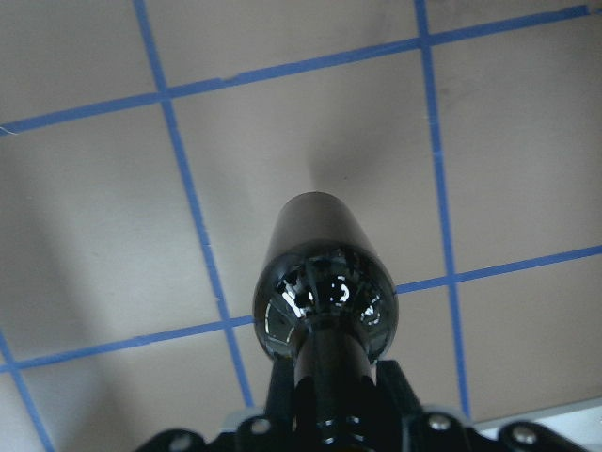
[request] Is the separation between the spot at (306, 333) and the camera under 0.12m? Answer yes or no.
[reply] no
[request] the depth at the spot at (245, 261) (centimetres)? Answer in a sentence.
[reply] The distance between the lens and the spot at (245, 261) is 45.1cm.
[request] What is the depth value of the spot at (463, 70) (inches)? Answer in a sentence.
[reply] The distance from the camera to the spot at (463, 70) is 16.1in.
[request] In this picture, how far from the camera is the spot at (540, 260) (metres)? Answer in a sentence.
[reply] From where the picture was taken, the spot at (540, 260) is about 0.466m away.
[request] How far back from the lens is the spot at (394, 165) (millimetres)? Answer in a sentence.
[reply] The camera is separated from the spot at (394, 165) by 430mm.
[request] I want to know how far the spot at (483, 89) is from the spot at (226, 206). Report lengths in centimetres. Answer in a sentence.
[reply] As the crow flies, the spot at (483, 89) to the spot at (226, 206) is 27.1cm.
